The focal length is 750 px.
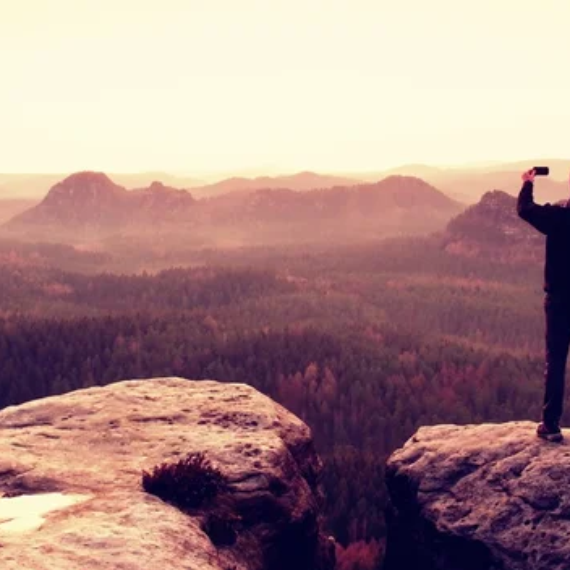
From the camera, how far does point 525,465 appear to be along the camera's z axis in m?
9.33

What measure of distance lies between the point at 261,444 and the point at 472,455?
2773 mm

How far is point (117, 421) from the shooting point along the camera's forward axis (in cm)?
1095

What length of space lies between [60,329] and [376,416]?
1423cm

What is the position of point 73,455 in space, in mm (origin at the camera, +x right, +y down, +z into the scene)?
(-2675, 2164, 9679)

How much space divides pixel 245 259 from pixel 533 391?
44.0 metres

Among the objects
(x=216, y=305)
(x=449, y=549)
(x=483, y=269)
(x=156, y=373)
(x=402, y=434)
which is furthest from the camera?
(x=483, y=269)

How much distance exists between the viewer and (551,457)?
364 inches

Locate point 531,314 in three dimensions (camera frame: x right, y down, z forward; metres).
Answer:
(12.46, 1.52, 37.79)

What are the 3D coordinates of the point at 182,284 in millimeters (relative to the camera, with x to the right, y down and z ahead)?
(-6443, -50, 47512)

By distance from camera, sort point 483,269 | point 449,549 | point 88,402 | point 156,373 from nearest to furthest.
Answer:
1. point 449,549
2. point 88,402
3. point 156,373
4. point 483,269

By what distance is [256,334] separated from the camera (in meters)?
29.5

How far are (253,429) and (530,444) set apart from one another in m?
3.68

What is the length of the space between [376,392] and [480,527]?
561 inches

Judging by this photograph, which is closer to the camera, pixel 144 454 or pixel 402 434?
pixel 144 454

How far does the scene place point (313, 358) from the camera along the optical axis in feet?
86.0

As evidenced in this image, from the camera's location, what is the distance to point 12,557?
651cm

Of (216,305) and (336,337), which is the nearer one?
(336,337)

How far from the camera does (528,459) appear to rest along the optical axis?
9.38 meters

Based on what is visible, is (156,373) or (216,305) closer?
(156,373)

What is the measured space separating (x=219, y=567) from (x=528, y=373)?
20252mm

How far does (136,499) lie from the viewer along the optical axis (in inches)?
321

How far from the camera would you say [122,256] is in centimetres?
7438
